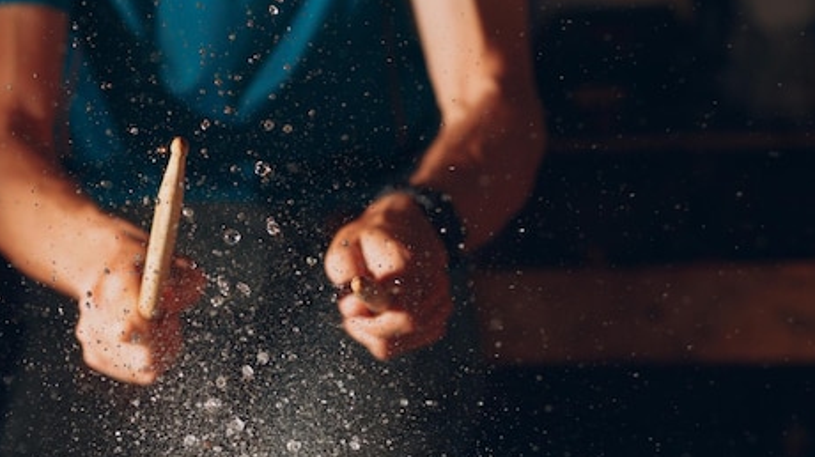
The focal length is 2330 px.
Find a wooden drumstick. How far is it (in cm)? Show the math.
Location: (163, 231)
Edges: (147, 319), (181, 139)
Span in pixels = √((181 − 147)² + (319 − 139)²) = 183 px
True span ≈ 10.0 cm
Depth = focal length × true span / span in pixels = 2330 × 10.0 / 183 = 127.3 cm
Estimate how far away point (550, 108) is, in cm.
157.2
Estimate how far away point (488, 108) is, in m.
1.57
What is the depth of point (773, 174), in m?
1.58
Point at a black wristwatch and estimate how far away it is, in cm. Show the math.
Location: (438, 216)
Edges: (408, 185), (465, 252)
Span in pixels = √((465 − 408)² + (252 − 185)²) = 88 px
True span ≈ 6.0 cm
Depth = focal length × true span / span in pixels = 2330 × 6.0 / 88 = 158.9 cm
